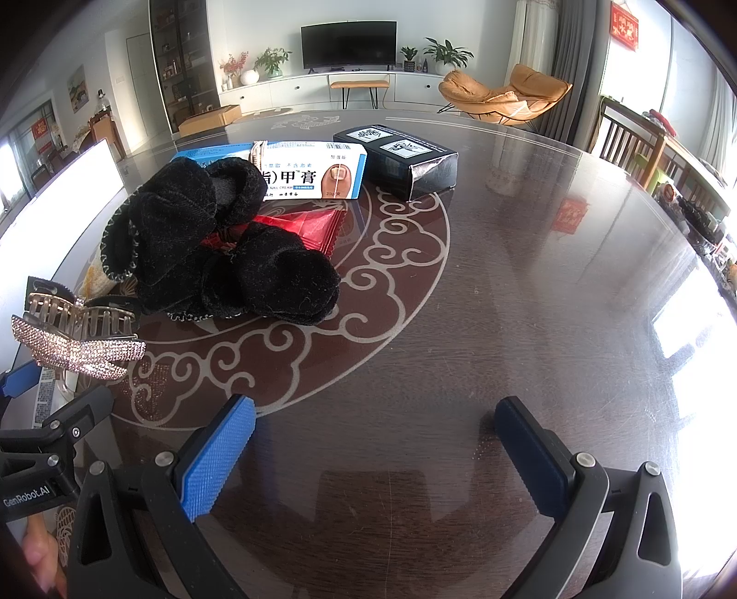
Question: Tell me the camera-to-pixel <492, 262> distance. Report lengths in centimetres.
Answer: Roughly 16.9 centimetres

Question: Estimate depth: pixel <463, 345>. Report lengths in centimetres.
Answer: Roughly 13.3 centimetres

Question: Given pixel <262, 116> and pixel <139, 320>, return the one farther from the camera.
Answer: Pixel <262, 116>

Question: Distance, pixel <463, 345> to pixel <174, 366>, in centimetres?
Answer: Roughly 15.1 centimetres

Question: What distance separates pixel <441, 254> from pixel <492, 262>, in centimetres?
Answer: Roughly 3.5 centimetres

